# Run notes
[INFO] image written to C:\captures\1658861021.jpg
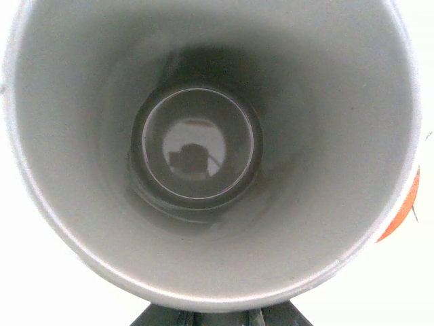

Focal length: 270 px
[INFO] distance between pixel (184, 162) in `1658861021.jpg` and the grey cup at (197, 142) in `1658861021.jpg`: 0.014 m.
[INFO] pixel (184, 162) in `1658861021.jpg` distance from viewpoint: 0.157 m.
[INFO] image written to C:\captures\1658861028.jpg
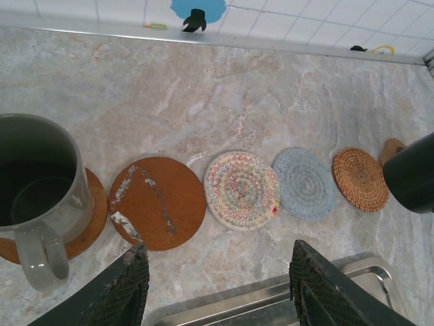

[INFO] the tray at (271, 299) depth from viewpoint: 0.303 m.
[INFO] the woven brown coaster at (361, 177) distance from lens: 0.420 m.
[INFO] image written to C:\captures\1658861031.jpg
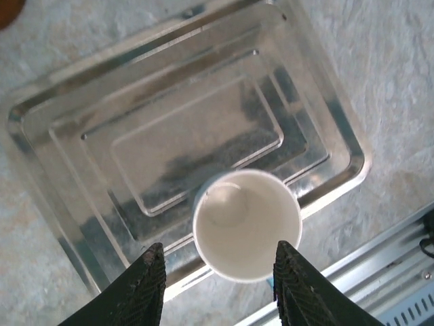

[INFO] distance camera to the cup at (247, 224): 0.275 m.
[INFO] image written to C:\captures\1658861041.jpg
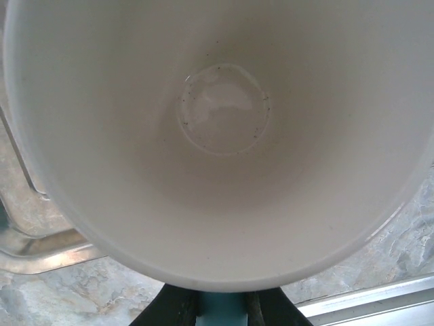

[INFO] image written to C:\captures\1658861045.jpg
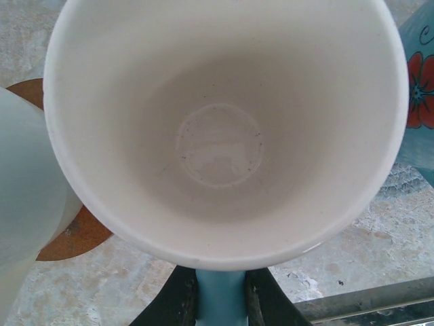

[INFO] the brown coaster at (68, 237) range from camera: 0.156 m.
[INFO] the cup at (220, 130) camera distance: 0.144 m.
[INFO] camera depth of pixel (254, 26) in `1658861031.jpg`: 0.301 m.
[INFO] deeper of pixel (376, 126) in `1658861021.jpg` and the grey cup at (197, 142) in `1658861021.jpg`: The grey cup at (197, 142) in `1658861021.jpg`.
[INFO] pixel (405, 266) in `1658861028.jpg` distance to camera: 0.387 m.
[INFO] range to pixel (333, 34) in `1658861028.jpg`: 0.545 m.
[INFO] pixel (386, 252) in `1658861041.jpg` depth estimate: 0.164 m.
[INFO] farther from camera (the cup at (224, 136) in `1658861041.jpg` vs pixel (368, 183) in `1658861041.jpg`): The cup at (224, 136) in `1658861041.jpg`.
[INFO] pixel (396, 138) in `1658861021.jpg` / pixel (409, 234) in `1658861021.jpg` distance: 0.182 m.
